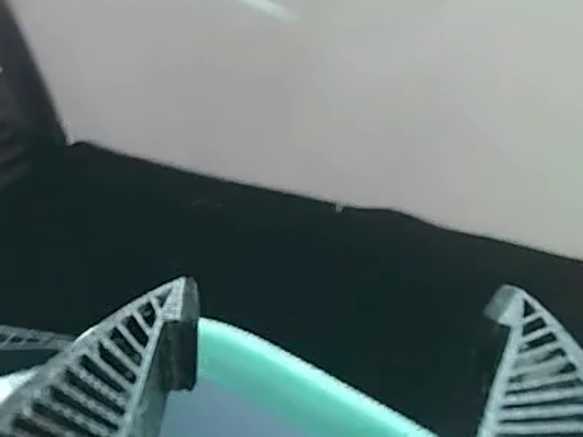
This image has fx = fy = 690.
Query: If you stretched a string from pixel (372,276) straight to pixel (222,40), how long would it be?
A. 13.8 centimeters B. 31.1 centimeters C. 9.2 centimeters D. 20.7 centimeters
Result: D
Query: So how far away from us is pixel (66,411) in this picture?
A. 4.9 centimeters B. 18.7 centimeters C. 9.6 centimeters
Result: C
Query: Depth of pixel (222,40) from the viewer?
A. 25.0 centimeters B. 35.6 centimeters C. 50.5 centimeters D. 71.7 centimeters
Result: C
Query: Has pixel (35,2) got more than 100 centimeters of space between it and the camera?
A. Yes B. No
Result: B
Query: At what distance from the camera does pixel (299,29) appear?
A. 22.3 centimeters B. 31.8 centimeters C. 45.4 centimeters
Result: C
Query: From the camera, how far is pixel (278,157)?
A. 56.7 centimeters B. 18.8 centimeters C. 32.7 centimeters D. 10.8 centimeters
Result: A
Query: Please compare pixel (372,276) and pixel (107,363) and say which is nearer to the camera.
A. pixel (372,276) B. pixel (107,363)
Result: B
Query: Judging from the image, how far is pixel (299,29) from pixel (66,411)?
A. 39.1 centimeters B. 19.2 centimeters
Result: A
